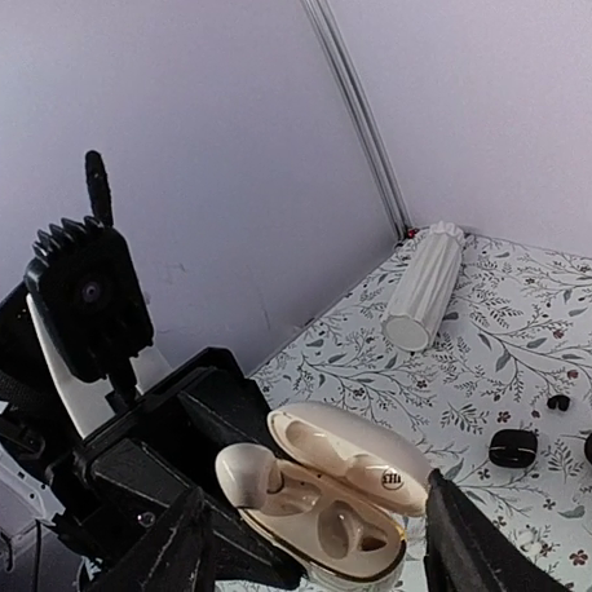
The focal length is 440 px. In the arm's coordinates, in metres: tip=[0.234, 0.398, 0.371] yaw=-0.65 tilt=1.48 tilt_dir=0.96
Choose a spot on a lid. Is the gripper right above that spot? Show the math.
Lid: at (330, 440)
Spot straight below the gripper: (345, 533)
Offset right in the picture ~ 0.003 m
Offset up in the picture ~ 0.021 m
Picture right, in the arm's axes = (cos(yaw), sin(yaw)) = (cos(-0.65), sin(-0.65)) = (0.796, -0.605)
Picture up, in the arm's axes = (-sin(yaw), cos(yaw)) = (0.605, 0.796)
Move = offset right * picture right + offset up * picture up = 0.003 * (0.796, -0.605) + 0.021 * (0.605, 0.796) = (0.015, 0.015) m
Target = tip + move = (0.234, 0.398) + (0.015, 0.015) = (0.249, 0.413) m
Distance to move = sqrt(0.015**2 + 0.015**2) = 0.021 m
Lined up (within 0.02 m)? 0.021 >= 0.02, so no
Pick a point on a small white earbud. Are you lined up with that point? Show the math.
Small white earbud: at (247, 468)
Spot straight below the gripper: (345, 533)
Offset right in the picture ~ -0.016 m
Offset up in the picture ~ 0.009 m
Picture right, in the arm's axes = (cos(yaw), sin(yaw)) = (cos(-0.65), sin(-0.65)) = (0.796, -0.605)
Picture up, in the arm's axes = (-sin(yaw), cos(yaw)) = (0.605, 0.796)
Move = offset right * picture right + offset up * picture up = -0.016 * (0.796, -0.605) + 0.009 * (0.605, 0.796) = (-0.007, 0.017) m
Target = tip + move = (0.234, 0.398) + (-0.007, 0.017) = (0.227, 0.415) m
Distance to move = sqrt((-0.007)**2 + 0.017**2) = 0.018 m
Lined up (within 0.02 m)? 0.018 < 0.02, so yes
